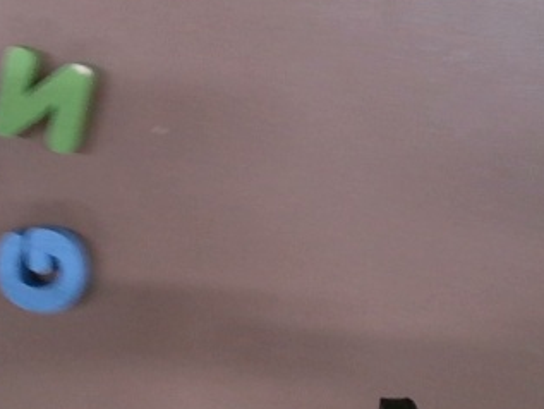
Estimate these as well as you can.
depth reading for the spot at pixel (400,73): 22.7 centimeters.
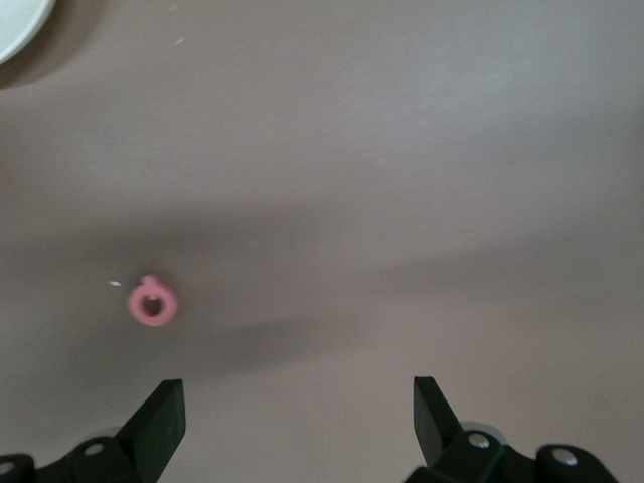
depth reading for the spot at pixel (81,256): 28.2 centimeters.
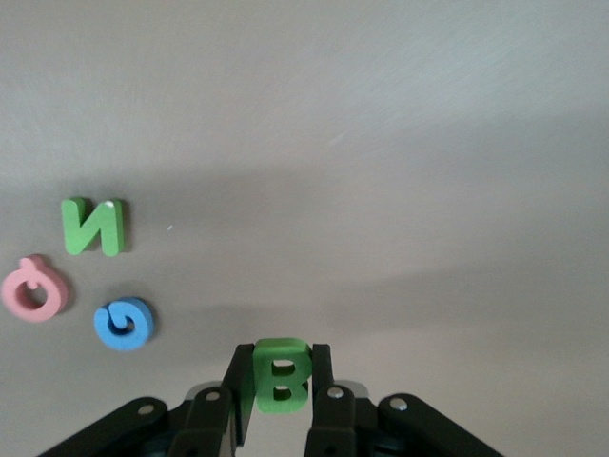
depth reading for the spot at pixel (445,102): 19.8 centimeters.
